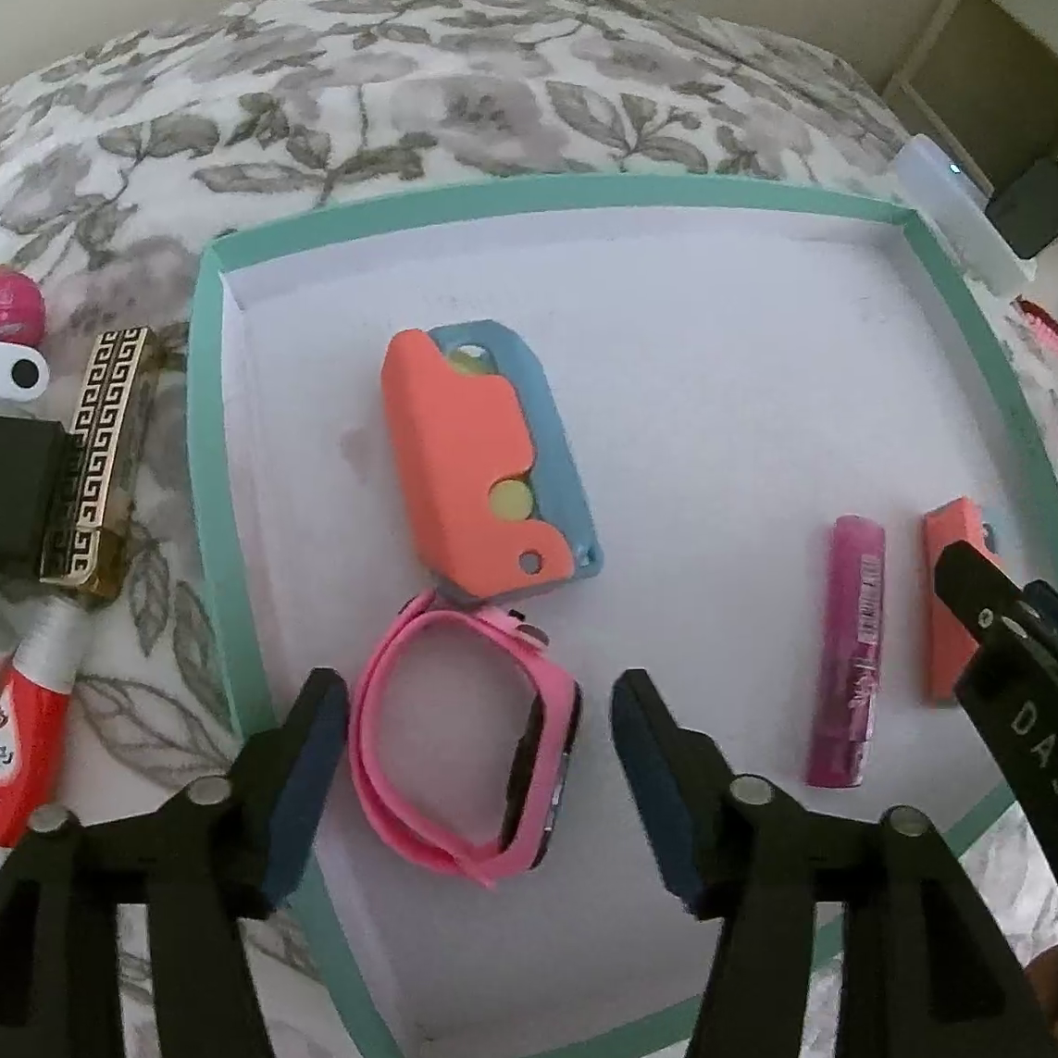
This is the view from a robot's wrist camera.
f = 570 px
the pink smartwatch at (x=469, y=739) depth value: 131 mm
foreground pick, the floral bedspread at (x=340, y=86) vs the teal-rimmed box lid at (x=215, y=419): the teal-rimmed box lid
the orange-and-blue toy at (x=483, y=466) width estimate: 41 mm
